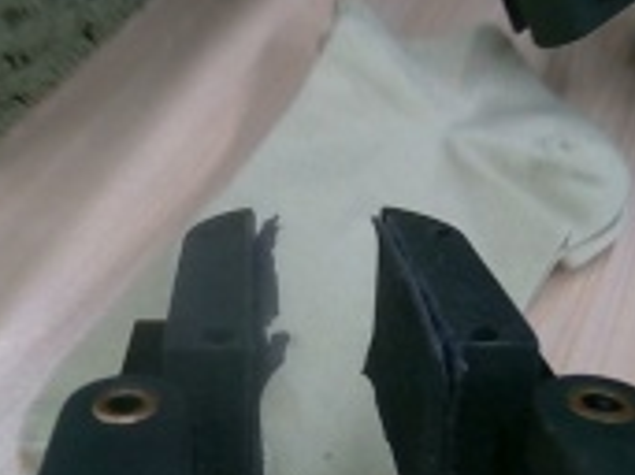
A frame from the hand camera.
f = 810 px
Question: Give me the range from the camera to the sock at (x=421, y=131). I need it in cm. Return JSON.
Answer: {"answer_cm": 22.9}

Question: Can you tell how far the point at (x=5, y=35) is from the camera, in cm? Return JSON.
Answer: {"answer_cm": 16.2}

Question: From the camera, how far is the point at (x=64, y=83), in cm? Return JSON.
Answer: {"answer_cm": 19.9}

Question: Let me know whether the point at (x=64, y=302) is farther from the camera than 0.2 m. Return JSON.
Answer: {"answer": false}

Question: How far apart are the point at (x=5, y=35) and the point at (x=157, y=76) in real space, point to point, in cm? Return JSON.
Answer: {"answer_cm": 5.6}

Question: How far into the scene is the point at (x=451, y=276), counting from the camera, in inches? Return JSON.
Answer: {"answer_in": 3.6}

